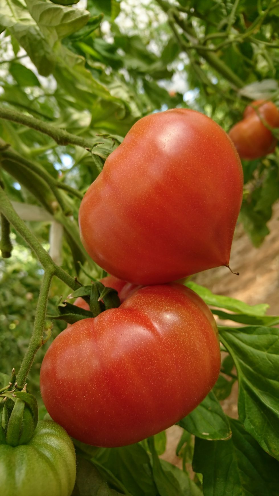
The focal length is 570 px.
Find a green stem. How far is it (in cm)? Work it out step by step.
Location: (36, 329)
Opposite edges: (22, 386), (50, 269)
Apparent size = √((50 - 22)² + (386 - 269)²) = 120 px
Actual size ≈ 5.8 cm
Depth = focal length × actual size / apparent size = 570 × 5.8 / 120 = 27.6 cm
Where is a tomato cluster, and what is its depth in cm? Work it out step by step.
Location: (142, 250)
Opposite edges: (107, 446), (191, 111)
Apparent size = √((191 - 107)² + (446 - 111)²) = 345 px
Actual size ≈ 16.4 cm
Depth = focal length × actual size / apparent size = 570 × 16.4 / 345 = 27.1 cm
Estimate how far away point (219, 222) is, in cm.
27.4
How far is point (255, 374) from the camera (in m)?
0.336
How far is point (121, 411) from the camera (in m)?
0.259
